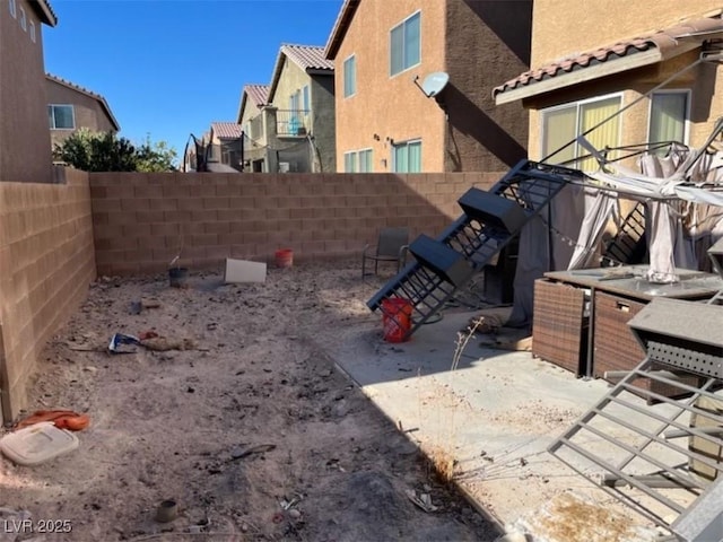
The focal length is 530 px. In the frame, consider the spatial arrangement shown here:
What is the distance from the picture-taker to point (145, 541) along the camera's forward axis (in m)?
2.54

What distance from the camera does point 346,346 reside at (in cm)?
573

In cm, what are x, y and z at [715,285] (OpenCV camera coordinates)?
(308, 12, 458)

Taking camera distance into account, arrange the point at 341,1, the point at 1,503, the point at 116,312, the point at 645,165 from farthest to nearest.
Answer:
1. the point at 341,1
2. the point at 116,312
3. the point at 645,165
4. the point at 1,503

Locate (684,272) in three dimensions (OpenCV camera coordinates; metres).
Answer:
(3.09, 0.02, 5.04)

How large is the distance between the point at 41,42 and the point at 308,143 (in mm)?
9576

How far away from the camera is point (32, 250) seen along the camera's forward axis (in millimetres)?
4605

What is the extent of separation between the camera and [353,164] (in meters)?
16.7

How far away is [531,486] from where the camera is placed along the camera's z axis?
301cm

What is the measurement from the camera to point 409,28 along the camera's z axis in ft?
41.6

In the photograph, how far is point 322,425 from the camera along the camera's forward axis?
13.0ft

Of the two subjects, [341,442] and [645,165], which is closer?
[341,442]

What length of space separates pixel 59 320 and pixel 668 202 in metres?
6.29

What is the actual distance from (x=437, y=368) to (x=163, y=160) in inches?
801

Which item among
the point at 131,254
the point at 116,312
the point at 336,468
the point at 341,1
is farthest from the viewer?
the point at 341,1

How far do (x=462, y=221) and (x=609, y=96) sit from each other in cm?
260

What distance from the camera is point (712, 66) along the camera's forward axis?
6.15m

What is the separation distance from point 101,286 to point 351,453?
239 inches

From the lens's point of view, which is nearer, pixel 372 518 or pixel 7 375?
pixel 372 518

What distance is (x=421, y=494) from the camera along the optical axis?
3.00m

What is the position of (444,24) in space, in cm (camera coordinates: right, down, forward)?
(176, -524, 1117)

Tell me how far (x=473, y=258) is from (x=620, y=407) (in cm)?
242

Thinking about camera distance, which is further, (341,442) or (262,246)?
(262,246)
